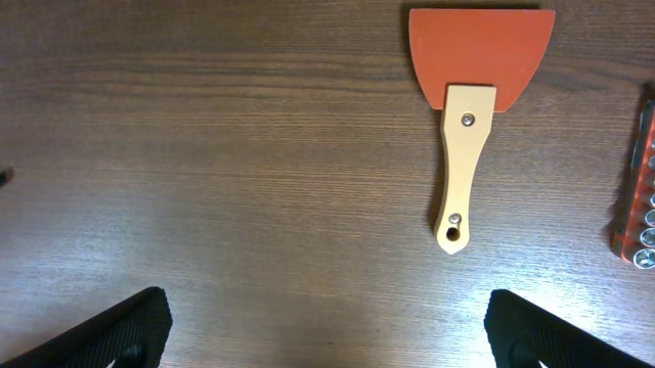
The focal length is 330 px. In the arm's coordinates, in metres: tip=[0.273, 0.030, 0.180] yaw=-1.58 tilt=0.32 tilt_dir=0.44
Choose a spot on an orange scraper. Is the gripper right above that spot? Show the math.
Orange scraper: pixel (478, 47)
Going straight down, the gripper lands at: (357, 193)
Offset right in the picture: about 0.086 m
Offset up in the picture: about 0.113 m
Picture right, in the arm's axes = (cos(yaw), sin(yaw)) = (cos(-1.58), sin(-1.58)) = (-0.009, -1.000)
Picture up, in the arm's axes = (-sin(yaw), cos(yaw)) = (1.000, -0.009)
Move = offset right * picture right + offset up * picture up = 0.086 * (-0.009, -1.000) + 0.113 * (1.000, -0.009) = (0.112, -0.087) m
Goal = tip + move = (0.273, 0.030) + (0.112, -0.087) = (0.385, -0.057) m
Distance to move = sqrt(0.112^2 + (-0.087)^2) = 0.142 m
Lined up (within 0.02 m)? 0.142 >= 0.02, so no
